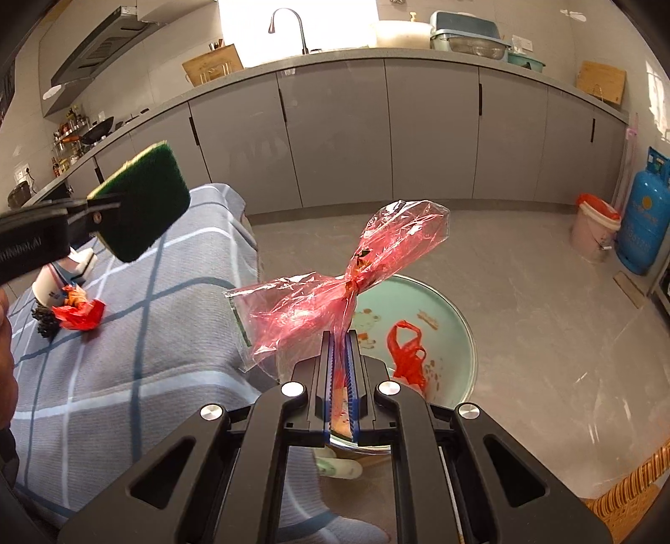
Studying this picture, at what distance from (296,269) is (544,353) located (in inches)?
36.76

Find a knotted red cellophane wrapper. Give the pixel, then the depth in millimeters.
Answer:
(335,293), 127 millimeters

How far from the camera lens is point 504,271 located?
0.840 m

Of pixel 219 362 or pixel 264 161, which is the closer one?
pixel 219 362

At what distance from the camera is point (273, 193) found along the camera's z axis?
3.800 ft

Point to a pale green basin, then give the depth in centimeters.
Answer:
(453,331), 28.6 centimeters

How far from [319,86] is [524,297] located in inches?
43.18

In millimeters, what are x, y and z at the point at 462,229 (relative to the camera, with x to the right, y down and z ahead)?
(576, -195, 1067)

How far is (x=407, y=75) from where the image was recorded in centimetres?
77.2

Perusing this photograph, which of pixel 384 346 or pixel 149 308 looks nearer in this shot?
pixel 149 308

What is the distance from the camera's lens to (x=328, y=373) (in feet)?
0.293

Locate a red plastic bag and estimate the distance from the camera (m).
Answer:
(406, 356), 0.361 m

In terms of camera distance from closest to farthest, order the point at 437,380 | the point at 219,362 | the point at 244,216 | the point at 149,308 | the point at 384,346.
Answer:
1. the point at 219,362
2. the point at 149,308
3. the point at 437,380
4. the point at 384,346
5. the point at 244,216

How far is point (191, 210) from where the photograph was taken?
0.353 meters

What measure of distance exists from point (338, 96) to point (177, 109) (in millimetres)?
733

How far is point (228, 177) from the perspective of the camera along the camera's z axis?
1.099 meters

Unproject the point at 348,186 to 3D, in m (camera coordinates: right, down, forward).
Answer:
(0.062, -0.385, 1.127)

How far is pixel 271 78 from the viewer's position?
31.56 inches

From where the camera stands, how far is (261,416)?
0.063 meters

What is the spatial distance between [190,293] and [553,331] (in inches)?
37.46
